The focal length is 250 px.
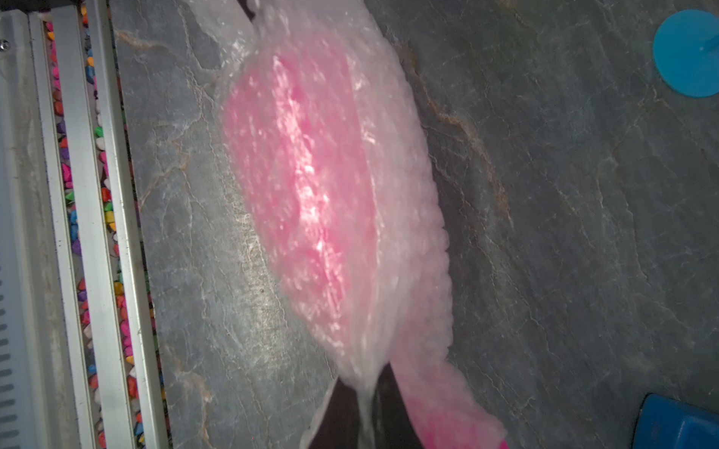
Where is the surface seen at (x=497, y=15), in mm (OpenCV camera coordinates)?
(124, -174, 222)

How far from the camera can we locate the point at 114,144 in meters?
0.218

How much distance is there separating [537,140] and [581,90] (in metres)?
0.059

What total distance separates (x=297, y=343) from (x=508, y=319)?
17.4 centimetres

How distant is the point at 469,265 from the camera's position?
8.33 inches

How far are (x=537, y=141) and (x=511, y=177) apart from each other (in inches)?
1.47

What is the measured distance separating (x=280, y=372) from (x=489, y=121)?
0.859ft

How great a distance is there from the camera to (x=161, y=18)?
22.1 centimetres

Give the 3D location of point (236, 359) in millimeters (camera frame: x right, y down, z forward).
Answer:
(-99, 101, 208)

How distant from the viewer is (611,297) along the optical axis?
0.211 m

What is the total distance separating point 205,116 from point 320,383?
0.751 feet

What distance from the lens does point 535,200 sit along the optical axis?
0.703 ft

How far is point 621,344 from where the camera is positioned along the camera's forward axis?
0.209 metres

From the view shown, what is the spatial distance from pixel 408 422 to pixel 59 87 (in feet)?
1.156

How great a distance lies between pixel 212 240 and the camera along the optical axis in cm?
21.2

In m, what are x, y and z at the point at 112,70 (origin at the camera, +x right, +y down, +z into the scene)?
(-0.214, -0.125, 0.220)

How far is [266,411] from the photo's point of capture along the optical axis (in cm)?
20.6

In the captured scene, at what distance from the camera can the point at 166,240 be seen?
212mm
